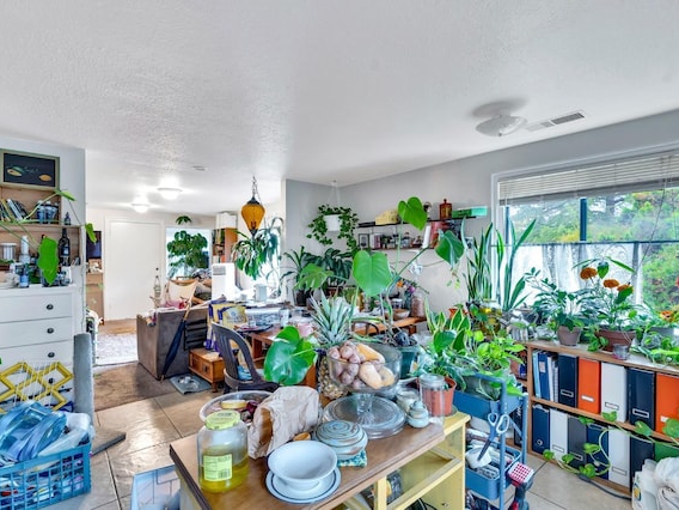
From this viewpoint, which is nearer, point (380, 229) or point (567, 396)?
point (567, 396)

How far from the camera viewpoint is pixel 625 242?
8.15 feet

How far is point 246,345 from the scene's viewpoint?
232 centimetres

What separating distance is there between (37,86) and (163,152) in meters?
1.24

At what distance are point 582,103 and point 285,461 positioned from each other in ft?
8.41

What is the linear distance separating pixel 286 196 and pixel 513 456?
3.41 metres

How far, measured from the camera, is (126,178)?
421 centimetres

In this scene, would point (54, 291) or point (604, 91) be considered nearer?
point (604, 91)

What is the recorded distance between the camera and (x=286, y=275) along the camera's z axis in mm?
4101

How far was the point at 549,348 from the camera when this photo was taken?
7.66 ft

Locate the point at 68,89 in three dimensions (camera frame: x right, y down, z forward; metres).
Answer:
(-1.52, -0.93, 1.92)

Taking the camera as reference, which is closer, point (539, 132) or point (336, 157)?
point (539, 132)

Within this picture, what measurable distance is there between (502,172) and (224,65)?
2.50m

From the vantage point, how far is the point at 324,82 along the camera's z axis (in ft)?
6.14

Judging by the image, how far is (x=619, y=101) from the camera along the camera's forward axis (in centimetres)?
212

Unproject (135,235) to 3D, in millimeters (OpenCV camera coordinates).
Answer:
(-4308, -414, 7213)

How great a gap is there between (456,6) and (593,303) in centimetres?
210

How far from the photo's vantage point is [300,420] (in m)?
1.03

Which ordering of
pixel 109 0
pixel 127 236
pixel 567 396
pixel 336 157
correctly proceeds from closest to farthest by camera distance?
pixel 109 0, pixel 567 396, pixel 336 157, pixel 127 236

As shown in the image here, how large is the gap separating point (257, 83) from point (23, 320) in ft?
7.57

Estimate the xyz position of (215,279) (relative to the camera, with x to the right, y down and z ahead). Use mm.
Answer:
(-2231, 443, 6158)

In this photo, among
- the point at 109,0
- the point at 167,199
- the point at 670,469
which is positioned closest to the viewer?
the point at 109,0

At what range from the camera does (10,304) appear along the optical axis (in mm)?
2336
